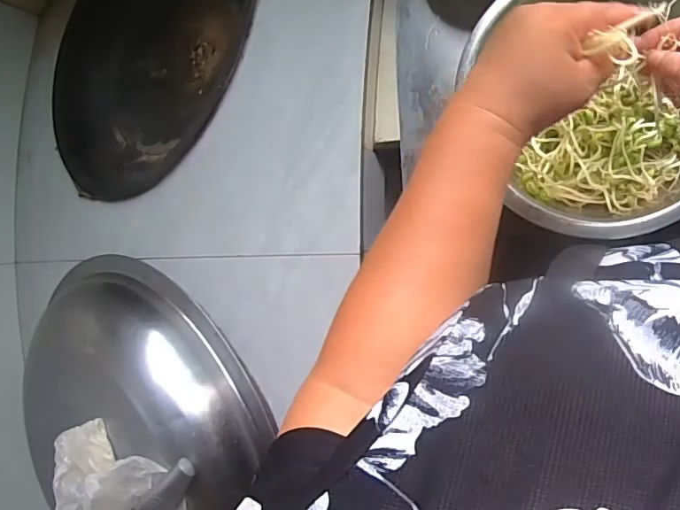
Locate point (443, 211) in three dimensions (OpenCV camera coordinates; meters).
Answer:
(0.057, -0.024, 0.298)

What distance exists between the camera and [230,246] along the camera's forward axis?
0.648 meters

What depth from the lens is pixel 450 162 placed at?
0.986 feet

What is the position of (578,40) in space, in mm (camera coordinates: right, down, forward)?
(131, -129, 282)

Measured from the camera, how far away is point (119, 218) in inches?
29.27

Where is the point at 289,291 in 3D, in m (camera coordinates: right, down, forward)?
(-0.059, 0.040, 0.620)

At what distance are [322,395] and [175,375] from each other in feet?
1.515

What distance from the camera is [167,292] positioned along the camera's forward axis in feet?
2.217

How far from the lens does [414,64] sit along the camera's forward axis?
57.9 centimetres

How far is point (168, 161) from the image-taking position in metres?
0.690

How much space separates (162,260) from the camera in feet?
2.276

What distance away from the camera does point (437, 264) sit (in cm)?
29.6

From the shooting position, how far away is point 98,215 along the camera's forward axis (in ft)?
2.521
